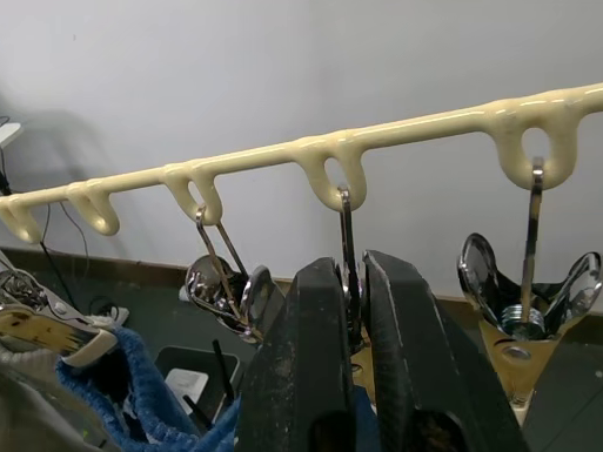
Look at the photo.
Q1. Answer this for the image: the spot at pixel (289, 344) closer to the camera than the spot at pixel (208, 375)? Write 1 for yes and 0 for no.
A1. 1

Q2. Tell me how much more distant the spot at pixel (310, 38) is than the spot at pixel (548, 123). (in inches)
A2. The camera's distance to the spot at pixel (310, 38) is greater than its distance to the spot at pixel (548, 123) by 26 inches.

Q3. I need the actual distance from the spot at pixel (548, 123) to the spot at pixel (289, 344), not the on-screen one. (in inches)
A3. The direct distance between the spot at pixel (548, 123) and the spot at pixel (289, 344) works out to 3 inches.

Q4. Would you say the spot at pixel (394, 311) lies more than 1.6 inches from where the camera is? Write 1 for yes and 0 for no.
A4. 1

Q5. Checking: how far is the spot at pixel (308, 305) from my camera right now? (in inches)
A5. Seen from the camera, the spot at pixel (308, 305) lies at a depth of 3 inches.

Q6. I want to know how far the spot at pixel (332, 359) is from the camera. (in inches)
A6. The distance from the camera to the spot at pixel (332, 359) is 3 inches.

